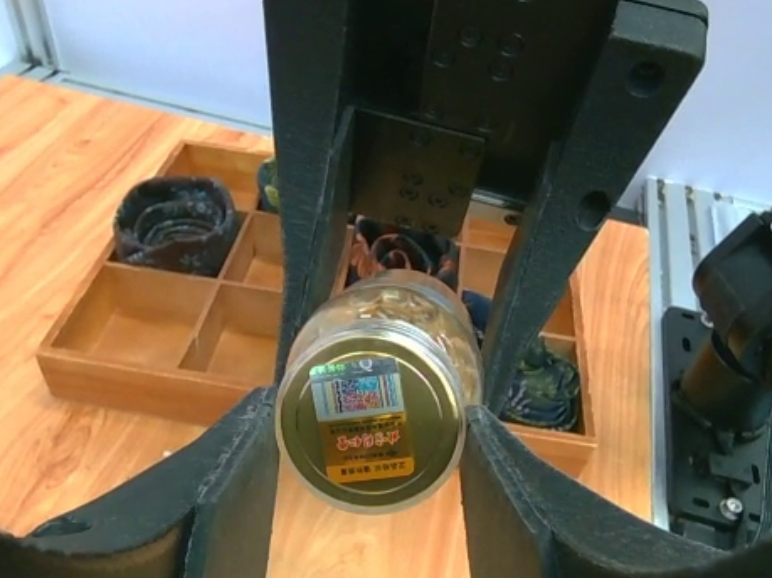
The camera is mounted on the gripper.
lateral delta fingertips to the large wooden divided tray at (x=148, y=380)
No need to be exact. About 14 cm to the left, I think.
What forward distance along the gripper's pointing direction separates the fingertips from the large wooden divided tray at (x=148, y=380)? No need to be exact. It's 15 cm.
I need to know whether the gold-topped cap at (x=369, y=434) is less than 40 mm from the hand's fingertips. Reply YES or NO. YES
